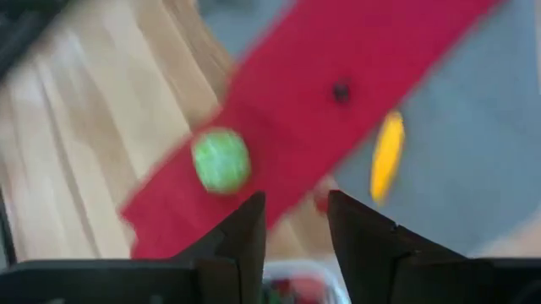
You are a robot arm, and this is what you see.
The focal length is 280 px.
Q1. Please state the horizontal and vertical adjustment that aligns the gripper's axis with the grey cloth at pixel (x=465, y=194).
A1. Aligning the claw with the grey cloth at pixel (x=465, y=194) in the gripper frame takes 13 centimeters to the right and 4 centimeters down.

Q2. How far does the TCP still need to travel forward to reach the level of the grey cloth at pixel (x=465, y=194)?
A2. Looks like 8 centimeters.

